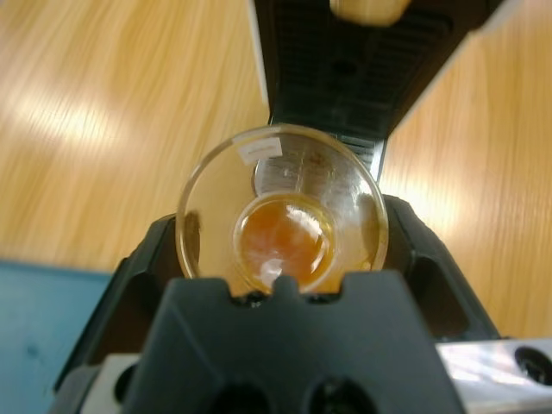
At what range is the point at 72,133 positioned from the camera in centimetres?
21.6

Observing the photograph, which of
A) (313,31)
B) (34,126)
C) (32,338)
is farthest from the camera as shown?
(34,126)

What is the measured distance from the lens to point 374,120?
0.531 feet

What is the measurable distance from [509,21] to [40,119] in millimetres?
433

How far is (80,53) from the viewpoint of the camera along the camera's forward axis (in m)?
0.230

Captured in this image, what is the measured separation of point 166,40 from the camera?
22.9 centimetres

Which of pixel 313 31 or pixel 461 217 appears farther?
pixel 461 217

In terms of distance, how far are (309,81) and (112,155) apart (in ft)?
0.564

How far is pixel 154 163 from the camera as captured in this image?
0.209 m

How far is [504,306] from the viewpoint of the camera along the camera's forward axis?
0.597 feet

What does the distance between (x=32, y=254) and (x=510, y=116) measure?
40.2 cm

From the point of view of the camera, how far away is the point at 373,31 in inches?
3.97

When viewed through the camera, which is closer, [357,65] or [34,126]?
[357,65]

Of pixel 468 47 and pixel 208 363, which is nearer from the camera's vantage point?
pixel 208 363

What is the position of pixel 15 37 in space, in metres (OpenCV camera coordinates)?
(-0.267, -0.187, 0.238)

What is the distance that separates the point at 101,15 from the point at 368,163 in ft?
0.943

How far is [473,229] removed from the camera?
0.192 m

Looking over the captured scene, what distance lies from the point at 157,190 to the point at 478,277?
9.94 inches

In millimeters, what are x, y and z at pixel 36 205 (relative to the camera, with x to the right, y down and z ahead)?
(-200, -15, 205)

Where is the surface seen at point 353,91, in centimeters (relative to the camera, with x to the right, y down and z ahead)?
(3.9, -7.2, 14.0)

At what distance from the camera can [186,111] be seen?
0.709ft

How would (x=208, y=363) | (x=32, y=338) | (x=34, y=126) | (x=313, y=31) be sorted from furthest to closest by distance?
1. (x=34, y=126)
2. (x=32, y=338)
3. (x=313, y=31)
4. (x=208, y=363)
